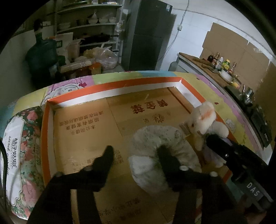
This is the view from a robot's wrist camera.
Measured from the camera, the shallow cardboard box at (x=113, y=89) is 183 mm away.
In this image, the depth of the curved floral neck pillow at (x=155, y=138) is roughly 129 mm.
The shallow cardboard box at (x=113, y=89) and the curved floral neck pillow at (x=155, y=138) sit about 114 mm from each other.
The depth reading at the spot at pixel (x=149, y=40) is 1382 mm.
